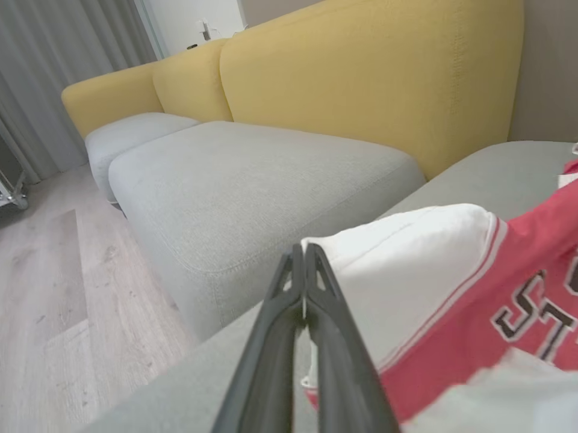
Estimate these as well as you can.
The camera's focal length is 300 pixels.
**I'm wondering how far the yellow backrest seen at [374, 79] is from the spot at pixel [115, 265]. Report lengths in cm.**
The distance is about 113.6cm.

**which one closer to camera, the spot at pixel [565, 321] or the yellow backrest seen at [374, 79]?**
The spot at pixel [565, 321] is nearer.

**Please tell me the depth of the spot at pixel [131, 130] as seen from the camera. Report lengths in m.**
Around 1.681m.

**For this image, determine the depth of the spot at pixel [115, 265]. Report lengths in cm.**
Its depth is about 117.5cm.

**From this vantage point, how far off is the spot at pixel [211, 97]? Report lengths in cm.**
Roughly 150.2cm from the viewpoint.

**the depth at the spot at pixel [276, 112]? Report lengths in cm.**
I'd estimate 112.1cm.

